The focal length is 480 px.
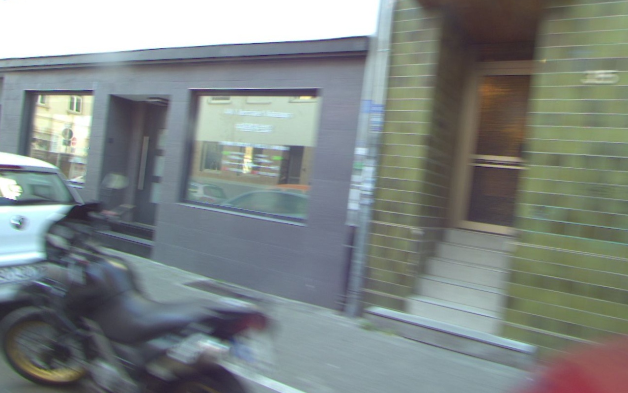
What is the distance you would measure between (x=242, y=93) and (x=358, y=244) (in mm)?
2760

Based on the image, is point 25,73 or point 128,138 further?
point 25,73

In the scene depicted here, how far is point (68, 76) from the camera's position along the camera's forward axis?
895cm

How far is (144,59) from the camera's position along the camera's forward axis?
25.1ft

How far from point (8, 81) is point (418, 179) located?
9039mm

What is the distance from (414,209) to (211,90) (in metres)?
3.50

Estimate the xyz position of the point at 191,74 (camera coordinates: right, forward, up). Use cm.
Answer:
(-181, 727, 175)

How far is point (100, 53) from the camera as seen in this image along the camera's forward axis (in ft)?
28.1

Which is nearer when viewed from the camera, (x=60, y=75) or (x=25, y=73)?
(x=60, y=75)

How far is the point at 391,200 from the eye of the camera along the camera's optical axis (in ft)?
17.9

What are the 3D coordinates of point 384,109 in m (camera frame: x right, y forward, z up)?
(0.81, 5.55, 0.95)

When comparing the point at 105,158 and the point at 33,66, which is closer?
the point at 105,158

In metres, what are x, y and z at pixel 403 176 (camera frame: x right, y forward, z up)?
(1.01, 5.40, 0.21)

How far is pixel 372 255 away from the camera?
5.52m

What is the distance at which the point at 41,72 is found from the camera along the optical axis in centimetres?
935

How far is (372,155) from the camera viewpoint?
549cm

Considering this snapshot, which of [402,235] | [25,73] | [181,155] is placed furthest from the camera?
[25,73]

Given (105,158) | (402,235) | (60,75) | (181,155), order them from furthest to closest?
(60,75)
(105,158)
(181,155)
(402,235)

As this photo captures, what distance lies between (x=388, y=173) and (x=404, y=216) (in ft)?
1.69

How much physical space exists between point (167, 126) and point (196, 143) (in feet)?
3.99

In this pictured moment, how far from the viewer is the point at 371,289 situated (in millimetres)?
5502

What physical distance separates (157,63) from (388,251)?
182 inches

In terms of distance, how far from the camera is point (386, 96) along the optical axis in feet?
18.1
